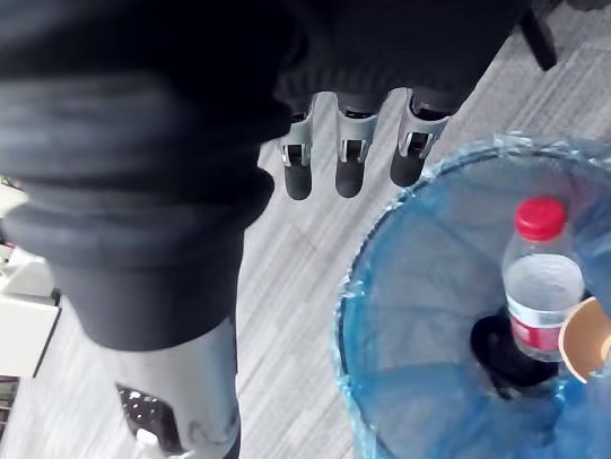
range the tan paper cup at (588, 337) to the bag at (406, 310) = 129 millimeters
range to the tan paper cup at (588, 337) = 236 millimeters
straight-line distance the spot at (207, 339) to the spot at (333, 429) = 586 millimeters
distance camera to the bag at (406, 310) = 300 millimeters
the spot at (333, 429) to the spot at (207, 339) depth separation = 484 millimeters
